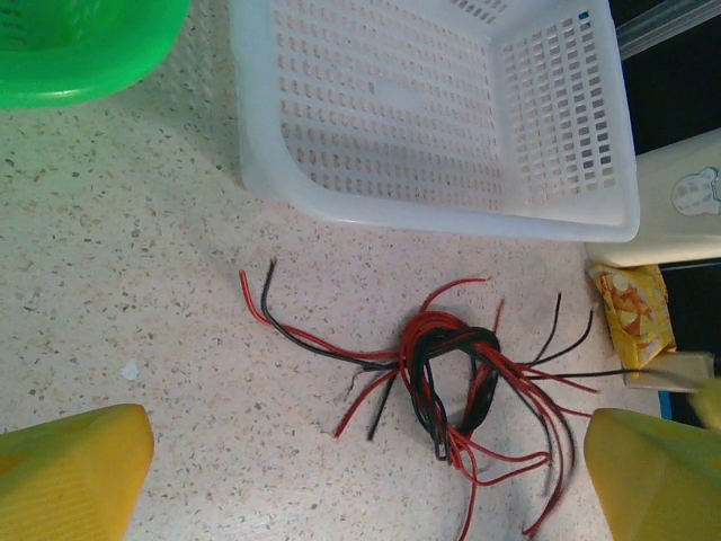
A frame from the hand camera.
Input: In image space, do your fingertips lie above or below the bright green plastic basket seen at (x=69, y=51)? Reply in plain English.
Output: The fingertips appear below the bright green plastic basket seen at (x=69, y=51) in the photo.
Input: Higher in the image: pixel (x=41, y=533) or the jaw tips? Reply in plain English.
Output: In the image, the jaw tips appear higher than pixel (x=41, y=533).
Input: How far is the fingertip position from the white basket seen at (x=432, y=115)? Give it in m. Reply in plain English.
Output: The separation between the fingertips and the white basket seen at (x=432, y=115) measures 0.332 metres.
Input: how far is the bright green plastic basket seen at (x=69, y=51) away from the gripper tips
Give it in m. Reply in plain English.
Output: Straight-line range from the fingertips to the bright green plastic basket seen at (x=69, y=51): 0.146 metres.
